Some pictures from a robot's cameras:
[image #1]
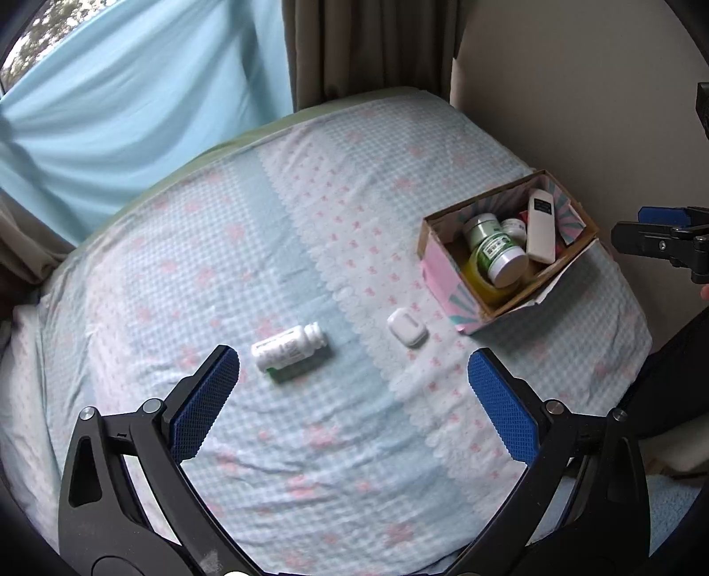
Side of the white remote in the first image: right.
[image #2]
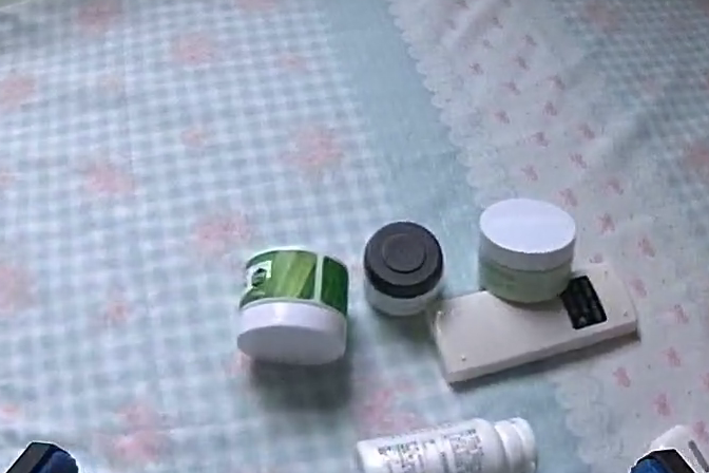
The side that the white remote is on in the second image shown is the right.
